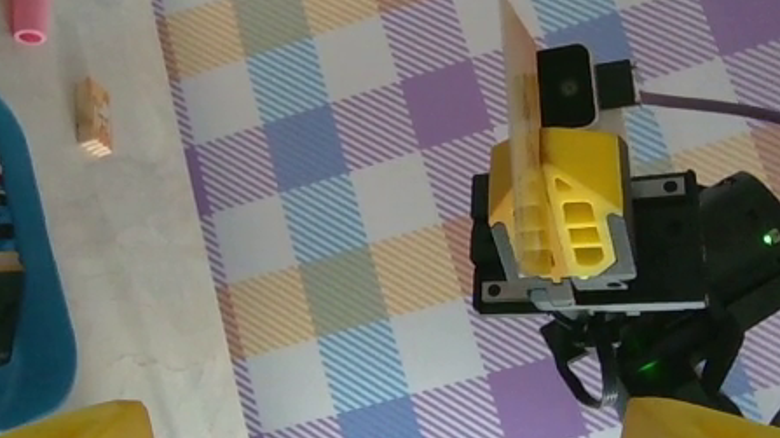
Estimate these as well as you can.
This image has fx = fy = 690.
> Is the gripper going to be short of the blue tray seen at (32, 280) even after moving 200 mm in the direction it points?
Yes.
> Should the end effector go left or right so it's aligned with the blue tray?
left
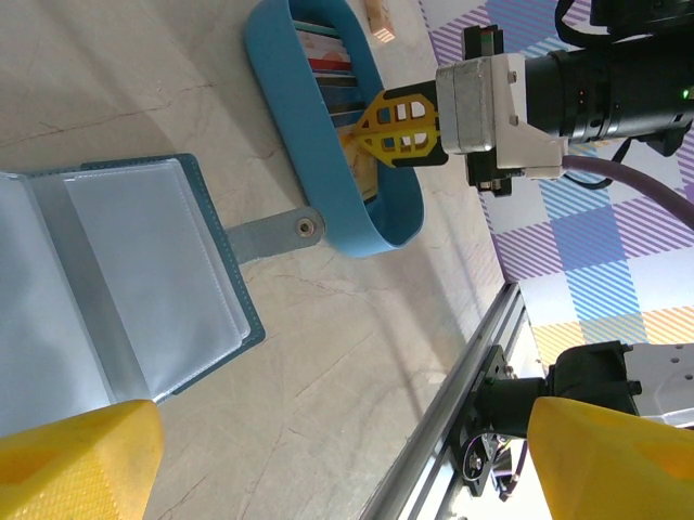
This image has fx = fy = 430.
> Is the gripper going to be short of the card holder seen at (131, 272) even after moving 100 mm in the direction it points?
No.
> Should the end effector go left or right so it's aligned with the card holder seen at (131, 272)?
left
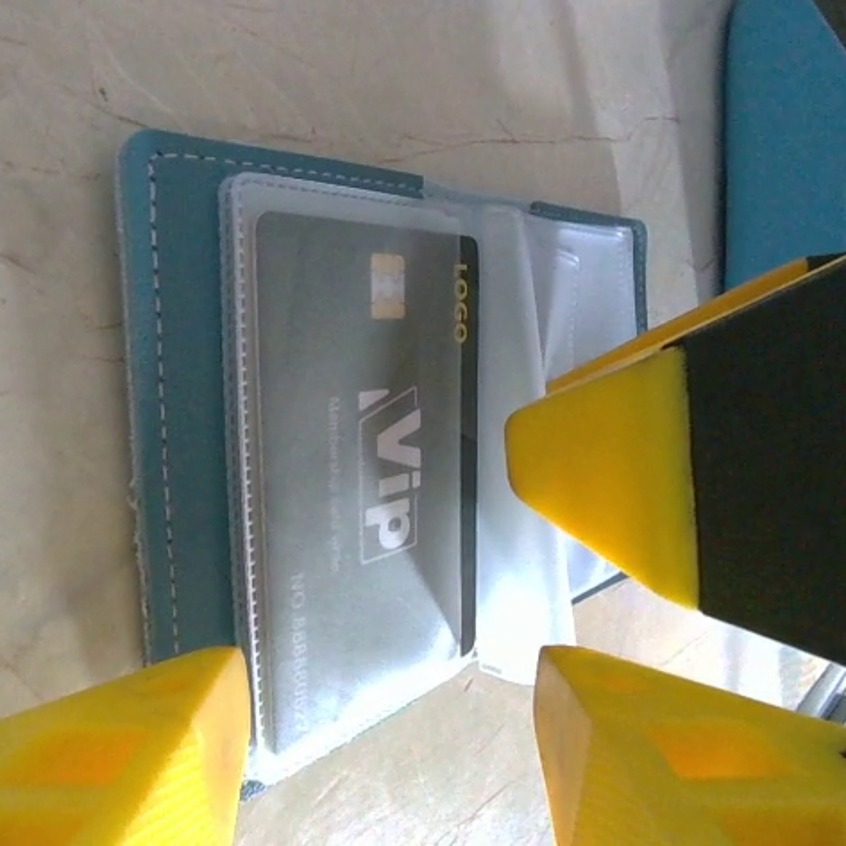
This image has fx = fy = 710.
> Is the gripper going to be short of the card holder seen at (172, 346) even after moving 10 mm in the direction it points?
Yes.
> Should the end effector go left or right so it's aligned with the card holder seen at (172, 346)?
left
